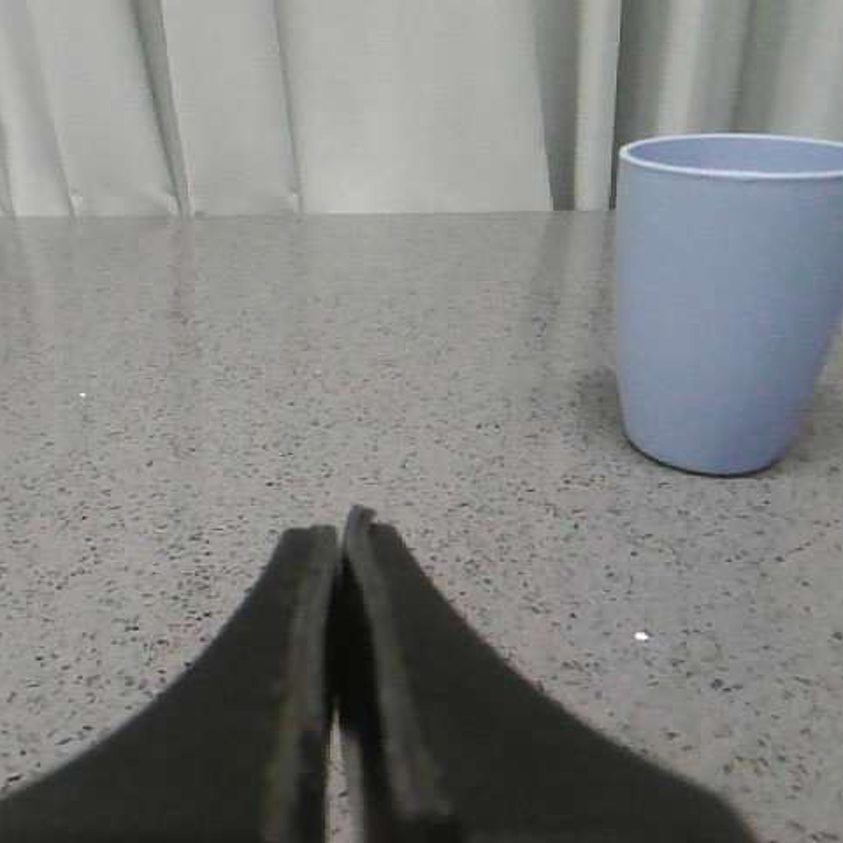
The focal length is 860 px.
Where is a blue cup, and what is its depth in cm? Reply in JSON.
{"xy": [740, 227], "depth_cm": 24.9}
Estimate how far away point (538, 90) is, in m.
0.64
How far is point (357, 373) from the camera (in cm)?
38.9
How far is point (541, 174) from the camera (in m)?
0.66
